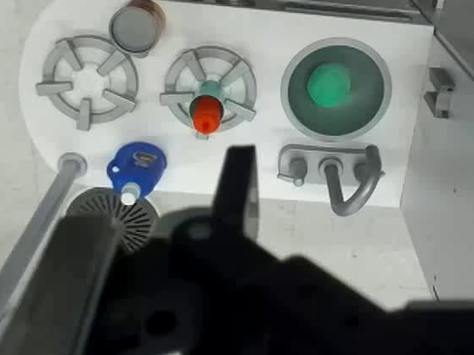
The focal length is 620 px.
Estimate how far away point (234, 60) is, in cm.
90.1
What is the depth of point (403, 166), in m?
0.99
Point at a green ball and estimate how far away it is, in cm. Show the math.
Position in the image: (330, 81)
Edges: (328, 63), (328, 107)
Size in the image = 107 − 63 = 44 px
True size ≈ 6.8 cm
Depth = focal length × true size / size in the image = 620 × 6.8 / 44 = 95.8 cm
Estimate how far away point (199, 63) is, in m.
0.90
